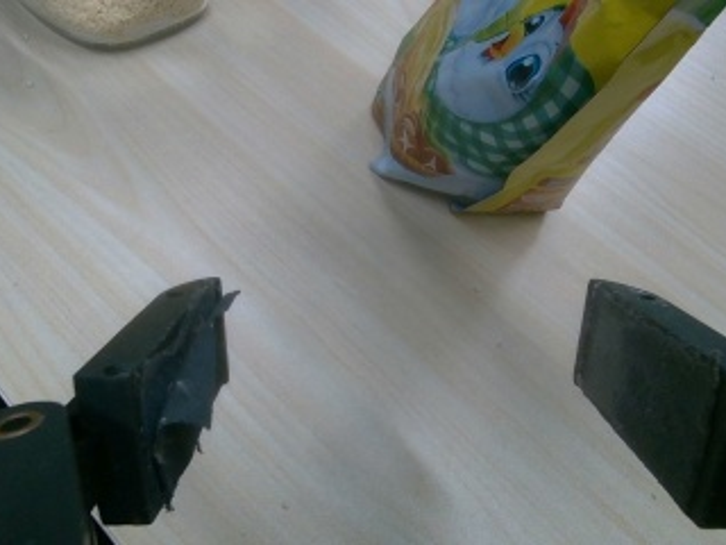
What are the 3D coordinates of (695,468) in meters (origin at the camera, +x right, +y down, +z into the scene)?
(0.047, 0.028, 0.070)

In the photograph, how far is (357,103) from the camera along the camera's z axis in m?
0.218

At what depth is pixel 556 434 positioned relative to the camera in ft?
0.509

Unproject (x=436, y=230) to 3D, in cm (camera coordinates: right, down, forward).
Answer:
(2.8, -1.6, 18.9)

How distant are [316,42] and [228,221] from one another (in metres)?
0.116

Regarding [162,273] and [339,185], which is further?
[339,185]

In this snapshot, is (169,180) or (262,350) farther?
(169,180)

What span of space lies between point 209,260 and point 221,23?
0.435 feet

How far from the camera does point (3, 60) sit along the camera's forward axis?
192 millimetres

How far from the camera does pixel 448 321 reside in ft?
0.553

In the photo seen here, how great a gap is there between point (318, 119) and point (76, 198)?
98 millimetres

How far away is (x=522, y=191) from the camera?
0.166 m

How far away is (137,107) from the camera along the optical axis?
7.56 inches

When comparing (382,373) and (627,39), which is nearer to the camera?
(627,39)

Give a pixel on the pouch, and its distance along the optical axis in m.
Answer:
[534, 91], 0.123 m

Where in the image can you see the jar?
[114,19]

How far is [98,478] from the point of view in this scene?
0.064 metres

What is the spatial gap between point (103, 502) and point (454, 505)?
0.330 feet

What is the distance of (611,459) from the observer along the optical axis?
6.07 inches
